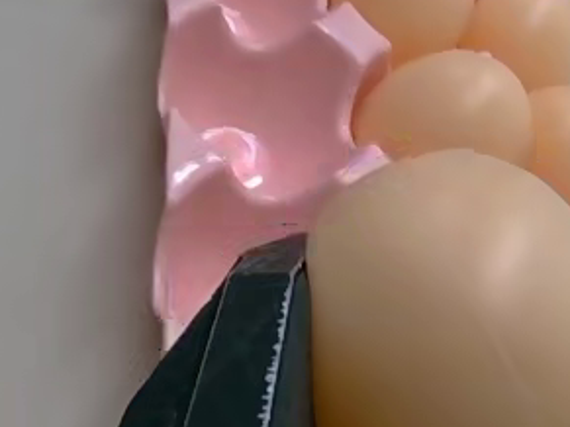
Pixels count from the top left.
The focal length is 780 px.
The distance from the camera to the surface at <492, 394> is 7.3 cm.
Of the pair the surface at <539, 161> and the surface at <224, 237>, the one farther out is the surface at <539, 161>.
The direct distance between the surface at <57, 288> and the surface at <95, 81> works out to 5.6 cm.
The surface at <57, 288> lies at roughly 16.8 cm from the camera.
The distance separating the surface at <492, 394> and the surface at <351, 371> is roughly 1.5 cm.
